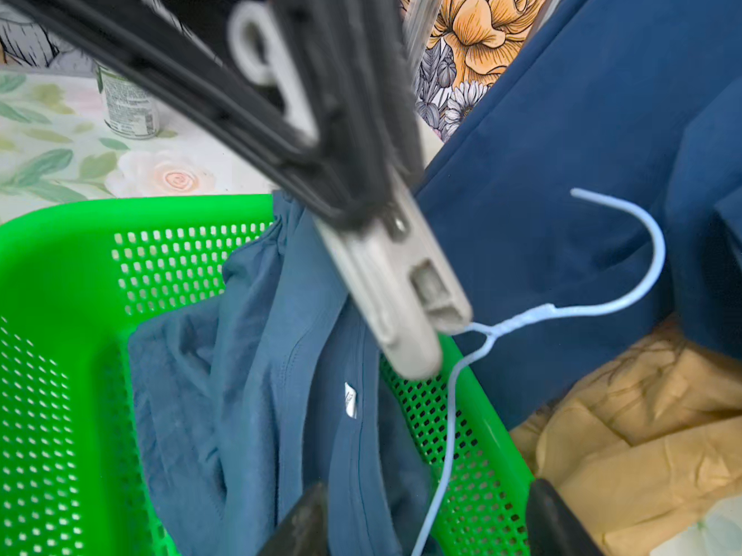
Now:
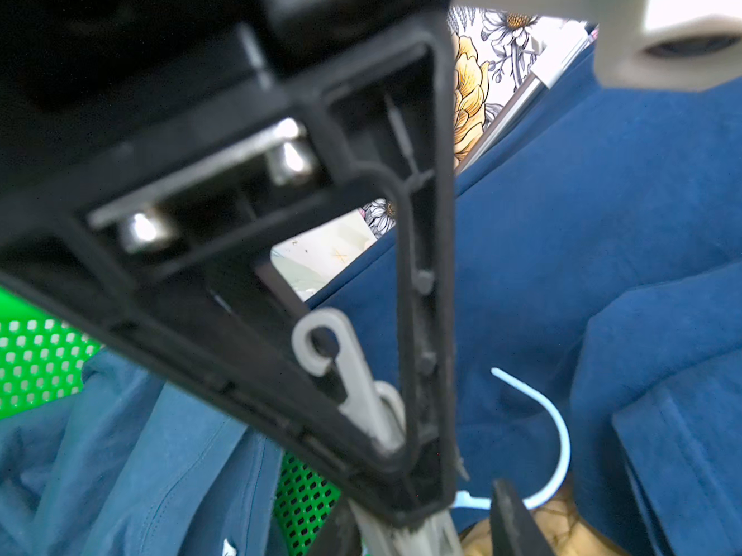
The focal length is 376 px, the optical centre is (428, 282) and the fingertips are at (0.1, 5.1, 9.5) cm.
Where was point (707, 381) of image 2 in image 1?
out of view
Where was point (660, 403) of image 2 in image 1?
out of view
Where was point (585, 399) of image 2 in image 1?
[683, 202]
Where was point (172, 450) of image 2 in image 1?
[295, 317]
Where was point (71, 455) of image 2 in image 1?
[225, 331]
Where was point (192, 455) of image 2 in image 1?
[310, 319]
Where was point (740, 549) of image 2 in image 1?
out of view
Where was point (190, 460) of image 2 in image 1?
[309, 322]
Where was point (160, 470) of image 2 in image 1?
[288, 332]
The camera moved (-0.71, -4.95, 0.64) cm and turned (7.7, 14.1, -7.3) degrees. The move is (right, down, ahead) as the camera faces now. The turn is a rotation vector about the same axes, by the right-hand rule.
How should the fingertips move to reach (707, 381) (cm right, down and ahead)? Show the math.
Same point in image 1: out of view, so can't triangulate
Estimated depth ~ 14.2 cm
Right of the camera ~ 10.6 cm
Down from the camera ~ 3.5 cm
Offset = (right, down, depth) - fingertips = (10.6, 3.5, 14.2) - (0.1, 5.1, 9.5) = (10.5, -1.6, 4.7) cm
If I closed now, would that point be between the fingertips? no
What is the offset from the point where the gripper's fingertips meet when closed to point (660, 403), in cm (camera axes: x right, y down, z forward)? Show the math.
Same point in image 1: out of view, so can't triangulate
Estimated depth ~ 14.9 cm
Right of the camera ~ 9.2 cm
Down from the camera ~ 4.5 cm
Offset = (right, down, depth) - fingertips = (9.2, 4.5, 14.9) - (0.1, 5.1, 9.5) = (9.1, -0.6, 5.4) cm
If I closed now, would that point be between the fingertips? no
